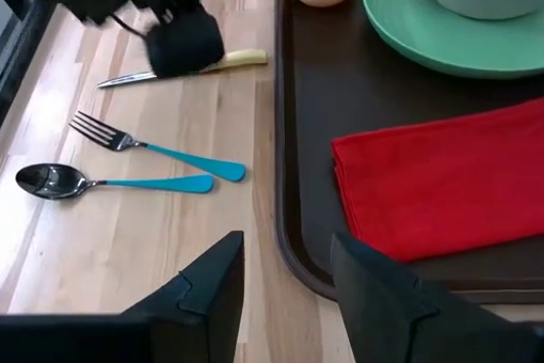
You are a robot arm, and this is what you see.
If the gripper shifted slightly left, as seen from its camera, would its distance to the fork seen at (153,150) become larger or smaller? smaller
Of the left or right border of the picture, which does the fork seen at (153,150) sit away from? right
